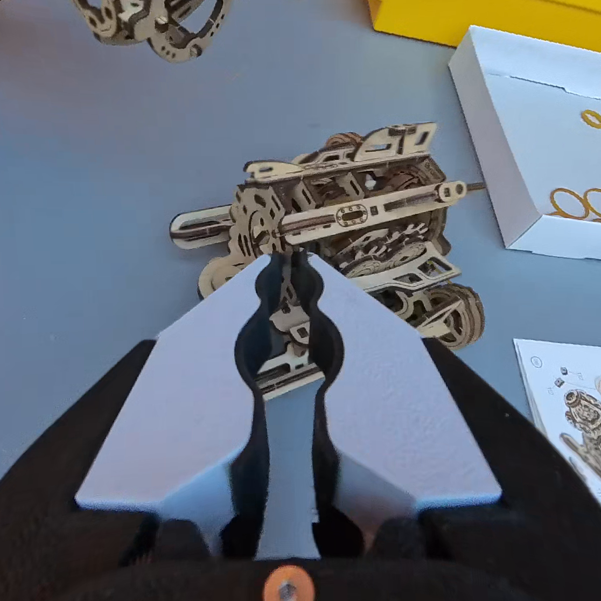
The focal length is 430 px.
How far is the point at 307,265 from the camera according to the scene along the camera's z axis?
12.3 cm

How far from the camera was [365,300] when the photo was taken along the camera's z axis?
0.108m

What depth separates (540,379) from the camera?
22.9 cm

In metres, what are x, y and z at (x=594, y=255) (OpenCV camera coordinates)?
(0.186, -0.029, 0.278)

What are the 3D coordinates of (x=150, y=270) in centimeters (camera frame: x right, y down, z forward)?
(-7.4, -1.5, 21.2)

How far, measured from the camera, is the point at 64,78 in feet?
0.847

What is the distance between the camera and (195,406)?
79mm

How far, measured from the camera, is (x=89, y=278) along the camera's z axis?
0.666 feet

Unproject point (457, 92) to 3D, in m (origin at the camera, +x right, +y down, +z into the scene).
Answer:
(0.121, -0.162, 0.336)

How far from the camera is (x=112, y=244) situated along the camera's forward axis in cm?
21.4

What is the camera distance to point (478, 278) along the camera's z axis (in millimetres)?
256

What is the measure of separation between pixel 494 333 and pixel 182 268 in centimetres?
17.1

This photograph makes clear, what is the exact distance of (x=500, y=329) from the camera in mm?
242
